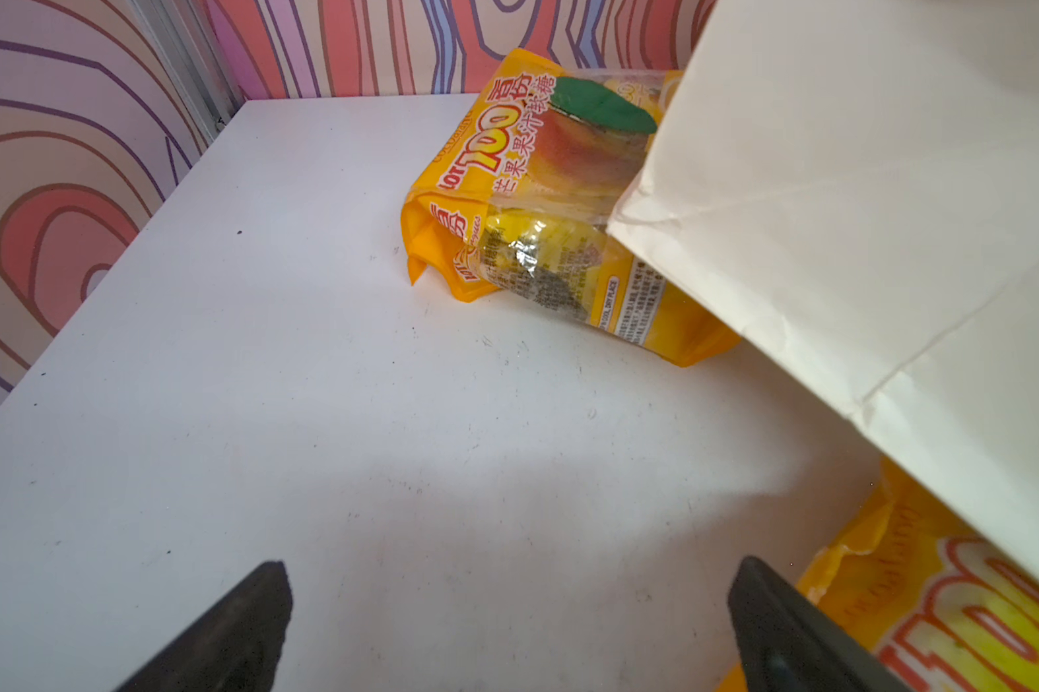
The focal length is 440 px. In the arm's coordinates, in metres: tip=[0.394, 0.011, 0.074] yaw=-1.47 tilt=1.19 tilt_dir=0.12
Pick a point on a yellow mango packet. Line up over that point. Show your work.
Yellow mango packet: pixel (509, 203)
Spot straight below the gripper: (506, 647)
Offset right in the picture ≈ 0.007 m
Offset up in the picture ≈ 0.144 m
Picture right, in the arm's axes = (cos(yaw), sin(yaw)) = (cos(-1.47), sin(-1.47)) = (0.101, -0.995)
Picture up, in the arm's axes = (-sin(yaw), cos(yaw)) = (0.995, 0.101)
Move = offset right × picture right + offset up × picture up = 0.007 × (0.101, -0.995) + 0.144 × (0.995, 0.101) = (0.144, 0.008) m
New position = tip + move = (0.394, 0.011) + (0.144, 0.008) = (0.538, 0.019) m
Length of the move = √(0.144² + 0.008²) = 0.144 m
Already lined up (within 0.02 m)? 0.144 ≥ 0.02, so no
